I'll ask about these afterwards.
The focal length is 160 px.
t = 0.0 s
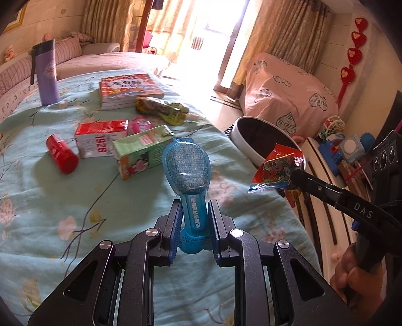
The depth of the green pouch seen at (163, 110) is 31.6cm.
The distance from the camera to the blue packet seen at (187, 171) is 12.6cm.
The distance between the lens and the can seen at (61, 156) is 16.2cm.
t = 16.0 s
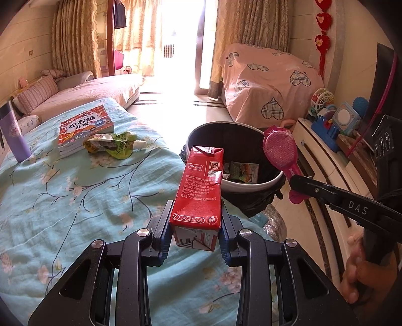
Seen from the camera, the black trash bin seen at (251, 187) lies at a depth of 21.5cm.
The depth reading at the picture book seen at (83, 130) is 31.0cm.
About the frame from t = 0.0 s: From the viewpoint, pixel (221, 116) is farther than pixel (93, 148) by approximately 133.8cm.
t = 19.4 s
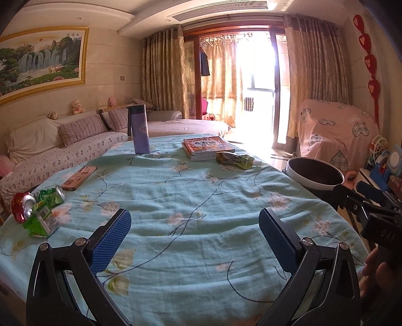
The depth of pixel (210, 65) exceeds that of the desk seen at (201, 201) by 300.8cm.
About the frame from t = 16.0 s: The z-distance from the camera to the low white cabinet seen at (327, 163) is 70.0cm.
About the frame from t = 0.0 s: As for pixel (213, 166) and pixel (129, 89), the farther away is pixel (129, 89).
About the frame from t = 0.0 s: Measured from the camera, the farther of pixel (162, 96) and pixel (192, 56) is pixel (192, 56).
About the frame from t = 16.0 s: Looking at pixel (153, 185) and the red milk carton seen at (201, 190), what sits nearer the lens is the red milk carton seen at (201, 190).
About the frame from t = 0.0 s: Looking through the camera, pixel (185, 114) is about 33.0cm away.
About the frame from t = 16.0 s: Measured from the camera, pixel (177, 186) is 23.6cm away.
